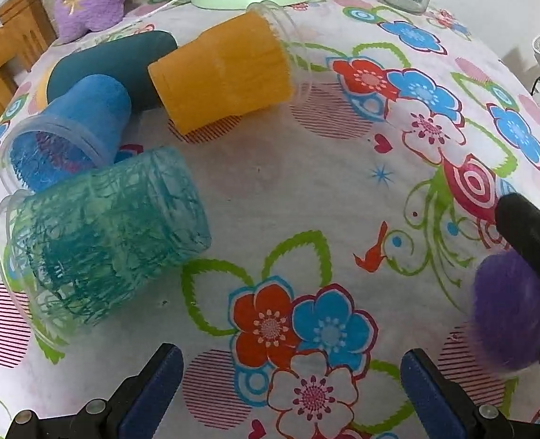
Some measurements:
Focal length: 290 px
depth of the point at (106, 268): 89 mm
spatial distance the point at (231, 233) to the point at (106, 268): 71 mm
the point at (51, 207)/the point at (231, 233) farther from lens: the point at (231, 233)
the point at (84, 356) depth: 118 mm
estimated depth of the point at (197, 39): 142 mm
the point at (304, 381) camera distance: 114 mm
